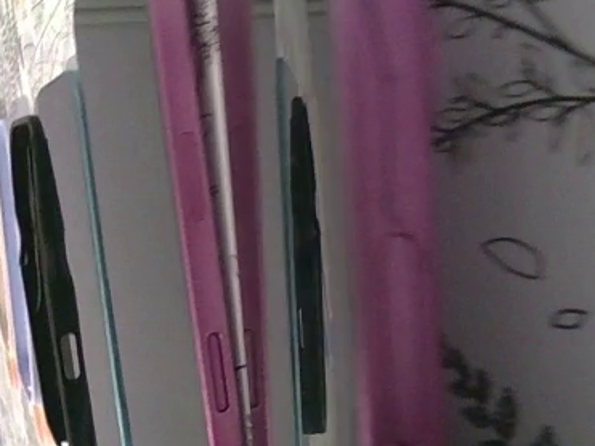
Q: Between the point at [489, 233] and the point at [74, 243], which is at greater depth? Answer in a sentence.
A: In terms of distance to the camera, between the point at [489, 233] and the point at [74, 243] the larger belongs to the point at [74, 243].
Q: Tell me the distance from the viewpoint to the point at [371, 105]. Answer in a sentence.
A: The distance from the camera to the point at [371, 105] is 0.068 m.
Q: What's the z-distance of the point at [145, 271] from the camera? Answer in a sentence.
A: The photo places the point at [145, 271] at a depth of 0.166 m.
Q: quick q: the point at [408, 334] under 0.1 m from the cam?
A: Yes
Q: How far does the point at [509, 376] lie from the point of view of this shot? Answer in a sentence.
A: Relative to the camera, the point at [509, 376] sits at a depth of 0.080 m.
